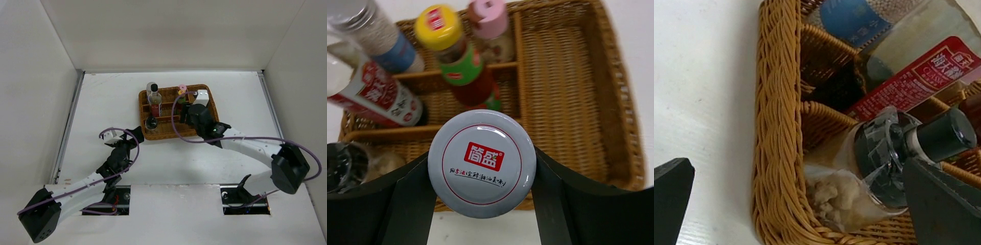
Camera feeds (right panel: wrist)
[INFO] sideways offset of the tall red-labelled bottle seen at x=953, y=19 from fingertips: right by 10.3 centimeters
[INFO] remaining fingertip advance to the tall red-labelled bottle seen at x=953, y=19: 12.8 centimeters
